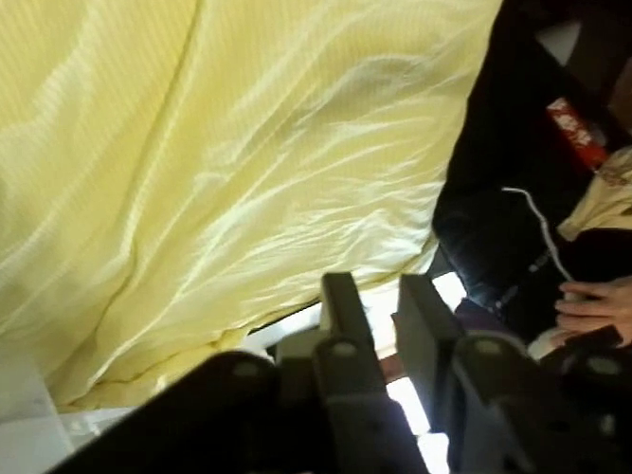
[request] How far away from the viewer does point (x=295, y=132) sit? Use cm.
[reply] about 76.8 cm
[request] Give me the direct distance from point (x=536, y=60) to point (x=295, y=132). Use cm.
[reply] about 61.6 cm
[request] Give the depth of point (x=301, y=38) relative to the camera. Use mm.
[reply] about 643 mm
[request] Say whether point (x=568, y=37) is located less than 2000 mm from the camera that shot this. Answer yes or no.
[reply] yes
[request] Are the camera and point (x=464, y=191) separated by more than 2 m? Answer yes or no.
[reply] no
